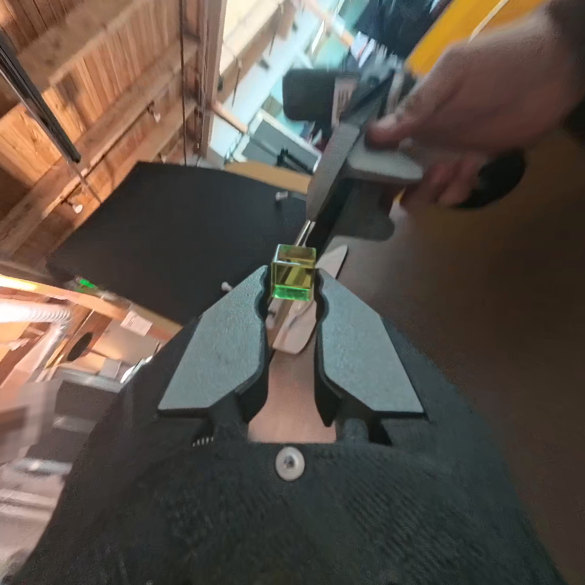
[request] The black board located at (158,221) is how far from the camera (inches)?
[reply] 17.3 in.
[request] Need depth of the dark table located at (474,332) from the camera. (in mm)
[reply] 181 mm.
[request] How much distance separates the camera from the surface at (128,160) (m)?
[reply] 4.672 m.
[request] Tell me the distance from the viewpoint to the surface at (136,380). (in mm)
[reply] 71 mm.
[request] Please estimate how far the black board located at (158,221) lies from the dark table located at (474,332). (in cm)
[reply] 48.1 cm.
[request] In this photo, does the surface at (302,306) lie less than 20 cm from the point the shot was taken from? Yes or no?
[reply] No.
